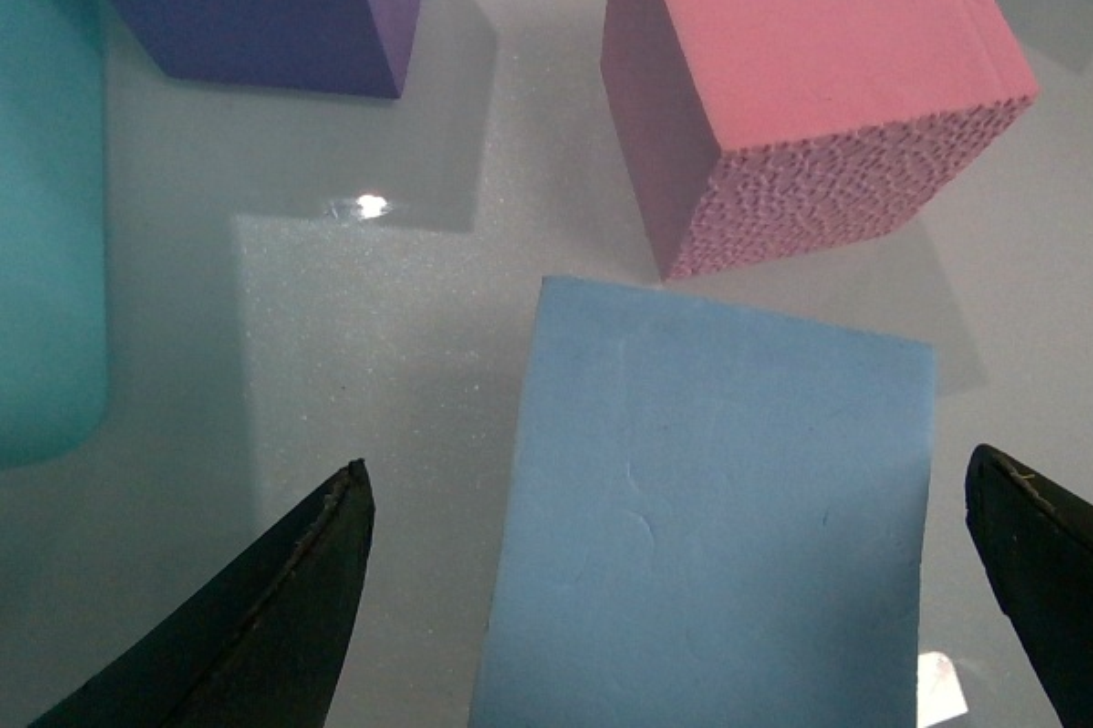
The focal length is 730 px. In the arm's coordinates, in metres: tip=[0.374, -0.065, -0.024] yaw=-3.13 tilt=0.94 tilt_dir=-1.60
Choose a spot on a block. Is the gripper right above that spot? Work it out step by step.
Block: pixel (703, 511)
Spot straight below the gripper: (647, 453)
Offset right in the picture: about 0.007 m
Offset up in the picture: about -0.008 m
Picture right, in the arm's axes = (cos(yaw), sin(yaw)) = (cos(-3.13), sin(-3.13)) = (-1.000, -0.012)
Picture up, in the arm's axes = (-sin(yaw), cos(yaw)) = (0.012, -1.000)
Move = offset right * picture right + offset up * picture up = 0.007 * (-1.000, -0.012) + (-0.008) * (0.012, -1.000) = (-0.007, 0.008) m
Goal = tip + move = (0.374, -0.065) + (-0.007, 0.008) = (0.367, -0.057) m
Distance to move = sqrt((-0.007)^2 + 0.008^2) = 0.011 m
Lined up (within 0.02 m)? 0.011 < 0.02, so yes
